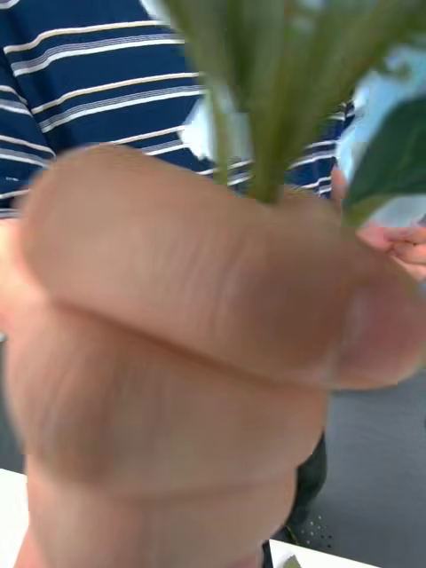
**Question:** camera to the point at (337,477) distance pls
**Answer:** 1.162 metres

**Question:** Range to the point at (386,397)?
**Answer:** 1.388 metres

**Question:** What is the range offset of the point at (337,414) behind the point at (366,552)?
**Answer:** 0.384 metres

**Question:** From the camera, how far is the point at (351,552)?
**Answer:** 0.982 metres

**Question:** What's the depth to the point at (361,484)?
**Answer:** 1.132 metres

